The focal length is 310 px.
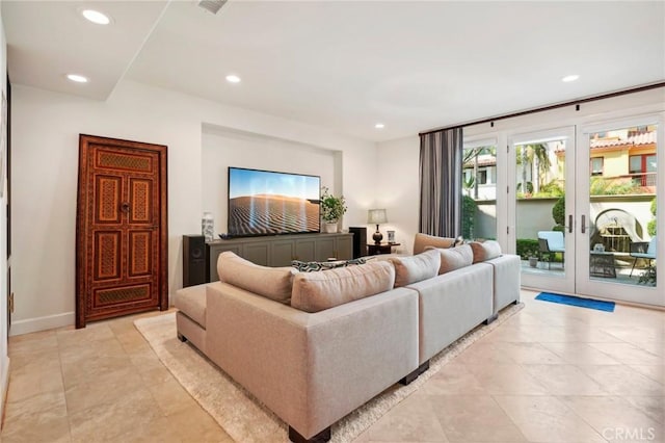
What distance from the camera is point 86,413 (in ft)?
5.97

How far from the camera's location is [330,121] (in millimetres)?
5102

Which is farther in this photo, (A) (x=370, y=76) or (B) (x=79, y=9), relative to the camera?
(A) (x=370, y=76)

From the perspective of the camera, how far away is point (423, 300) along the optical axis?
218 centimetres

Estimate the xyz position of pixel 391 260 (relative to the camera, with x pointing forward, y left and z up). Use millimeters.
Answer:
(2287, -429, -285)

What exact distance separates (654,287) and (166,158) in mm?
6085

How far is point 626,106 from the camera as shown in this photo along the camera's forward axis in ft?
12.8

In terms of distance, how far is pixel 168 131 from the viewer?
12.5 ft

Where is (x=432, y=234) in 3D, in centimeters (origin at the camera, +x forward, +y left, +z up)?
(554, -177, -23)

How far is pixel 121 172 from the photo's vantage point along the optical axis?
11.2 feet

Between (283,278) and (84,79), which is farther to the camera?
(84,79)

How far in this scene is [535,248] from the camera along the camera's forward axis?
472 cm

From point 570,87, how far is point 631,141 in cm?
112

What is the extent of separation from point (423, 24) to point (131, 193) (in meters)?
3.35

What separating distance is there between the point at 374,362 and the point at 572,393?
134cm

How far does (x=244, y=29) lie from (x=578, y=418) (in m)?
3.48

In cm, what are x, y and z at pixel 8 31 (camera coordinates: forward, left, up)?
(207, 214, 126)

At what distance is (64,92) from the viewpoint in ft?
10.2

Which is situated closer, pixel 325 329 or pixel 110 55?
pixel 325 329

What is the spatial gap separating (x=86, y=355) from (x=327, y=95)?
11.8 ft

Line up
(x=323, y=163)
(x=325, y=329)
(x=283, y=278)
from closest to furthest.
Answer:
(x=325, y=329), (x=283, y=278), (x=323, y=163)

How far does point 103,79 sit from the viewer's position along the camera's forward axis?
2.82 meters

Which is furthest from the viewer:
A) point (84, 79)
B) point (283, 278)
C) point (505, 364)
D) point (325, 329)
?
point (84, 79)
